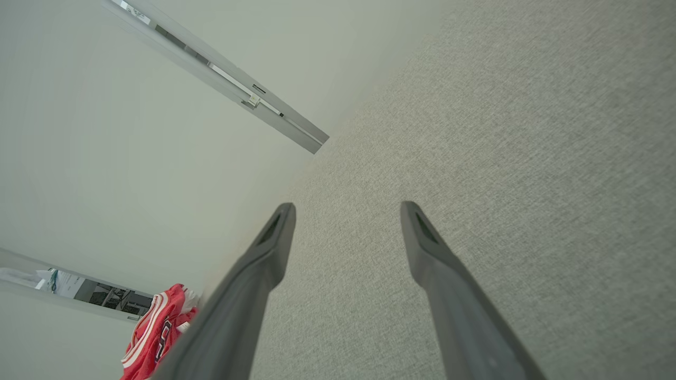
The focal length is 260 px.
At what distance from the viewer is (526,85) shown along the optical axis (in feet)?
0.612

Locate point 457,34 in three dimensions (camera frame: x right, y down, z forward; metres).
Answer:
(0.136, -0.175, 0.291)

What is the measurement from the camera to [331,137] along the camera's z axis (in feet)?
1.473

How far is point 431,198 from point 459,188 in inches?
0.90

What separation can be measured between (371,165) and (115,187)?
88.7 cm

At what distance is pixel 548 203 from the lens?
143 millimetres

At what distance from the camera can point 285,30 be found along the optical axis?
60.8 centimetres

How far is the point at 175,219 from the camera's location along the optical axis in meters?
0.892

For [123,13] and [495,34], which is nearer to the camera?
[495,34]

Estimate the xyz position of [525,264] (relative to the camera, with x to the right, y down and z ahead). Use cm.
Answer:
(10.2, 4.1, 13.9)

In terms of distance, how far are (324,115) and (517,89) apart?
592 millimetres

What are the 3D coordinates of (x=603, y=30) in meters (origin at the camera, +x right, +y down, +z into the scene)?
(0.176, -0.105, 0.161)

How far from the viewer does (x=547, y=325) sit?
123 mm

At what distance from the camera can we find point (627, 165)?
124mm

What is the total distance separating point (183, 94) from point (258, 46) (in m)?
0.233

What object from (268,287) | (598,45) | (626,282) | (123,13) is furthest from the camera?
(123,13)

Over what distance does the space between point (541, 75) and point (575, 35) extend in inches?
1.42

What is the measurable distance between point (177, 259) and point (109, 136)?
51.7 centimetres

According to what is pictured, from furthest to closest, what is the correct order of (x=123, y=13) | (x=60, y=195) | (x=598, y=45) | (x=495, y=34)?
(x=60, y=195)
(x=123, y=13)
(x=495, y=34)
(x=598, y=45)

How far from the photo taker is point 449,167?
205 mm

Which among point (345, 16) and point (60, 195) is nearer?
point (345, 16)

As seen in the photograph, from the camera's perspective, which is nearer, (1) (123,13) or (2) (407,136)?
(2) (407,136)

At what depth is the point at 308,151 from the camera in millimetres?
799
